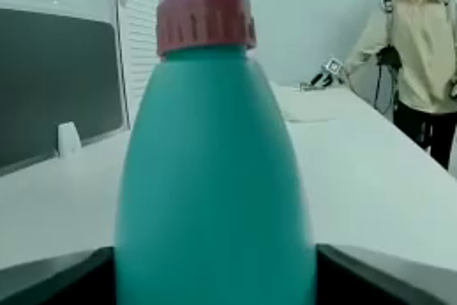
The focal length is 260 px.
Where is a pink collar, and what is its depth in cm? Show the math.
Location: (205, 20)
Opposite edges: (158, 27), (251, 16)
Size in the image = √((251 - 158)² + (27 - 16)²) = 94 px
Physical size ≈ 2.6 cm
Distance from the camera = focal length × physical size / size in the image = 260 × 2.6 / 94 = 7.2 cm
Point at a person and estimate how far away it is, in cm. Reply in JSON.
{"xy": [422, 43], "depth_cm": 106.7}
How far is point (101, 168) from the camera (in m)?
0.369
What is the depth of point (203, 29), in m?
0.067
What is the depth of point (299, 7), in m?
1.626
